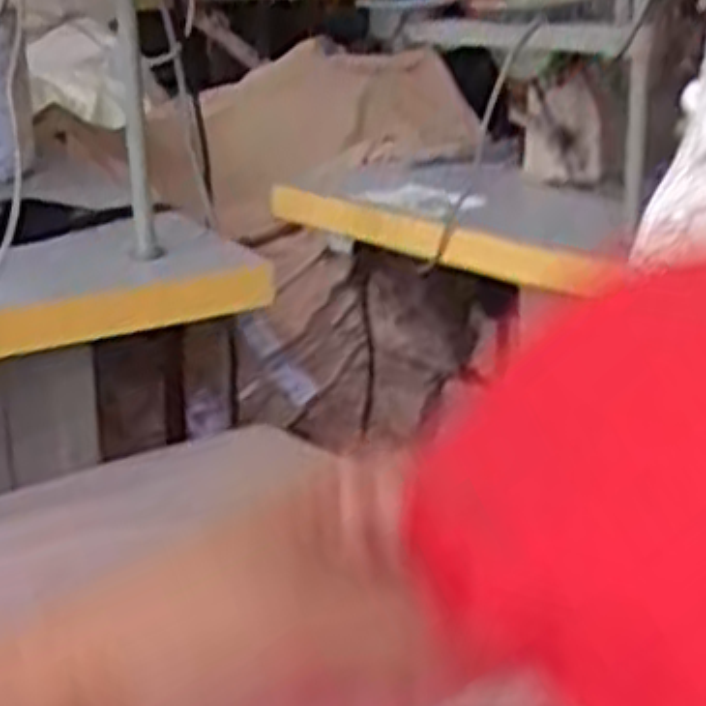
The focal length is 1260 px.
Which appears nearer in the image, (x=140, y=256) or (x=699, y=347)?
(x=699, y=347)

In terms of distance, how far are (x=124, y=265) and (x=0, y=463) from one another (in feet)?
1.05

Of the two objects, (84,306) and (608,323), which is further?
(84,306)

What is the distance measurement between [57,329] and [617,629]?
0.73 m

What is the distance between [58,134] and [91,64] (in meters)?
0.91

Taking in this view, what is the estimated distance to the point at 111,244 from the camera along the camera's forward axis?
1111 mm

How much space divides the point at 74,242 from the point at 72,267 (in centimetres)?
2.7

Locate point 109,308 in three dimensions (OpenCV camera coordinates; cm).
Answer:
(-18.2, -3.3, 94.7)

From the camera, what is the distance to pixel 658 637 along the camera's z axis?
0.935 ft

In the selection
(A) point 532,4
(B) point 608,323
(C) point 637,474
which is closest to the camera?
(B) point 608,323

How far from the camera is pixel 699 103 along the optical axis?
761 mm

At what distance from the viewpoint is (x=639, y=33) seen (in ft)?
3.36

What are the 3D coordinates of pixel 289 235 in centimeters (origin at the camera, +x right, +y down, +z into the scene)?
(-7.4, -13.6, 148.0)

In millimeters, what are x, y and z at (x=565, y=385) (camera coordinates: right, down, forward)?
(41, 6, 245)

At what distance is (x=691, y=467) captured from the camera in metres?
0.27

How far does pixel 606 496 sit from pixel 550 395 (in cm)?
3.4

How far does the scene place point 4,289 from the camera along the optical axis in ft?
3.43

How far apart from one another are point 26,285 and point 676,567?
86.1 cm

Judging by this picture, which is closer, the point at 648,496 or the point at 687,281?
the point at 687,281

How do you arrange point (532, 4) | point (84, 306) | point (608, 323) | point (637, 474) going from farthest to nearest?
point (532, 4), point (84, 306), point (637, 474), point (608, 323)

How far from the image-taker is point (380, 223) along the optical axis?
4.067ft

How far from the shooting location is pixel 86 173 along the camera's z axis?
159.4 centimetres

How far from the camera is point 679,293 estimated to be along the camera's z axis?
242mm
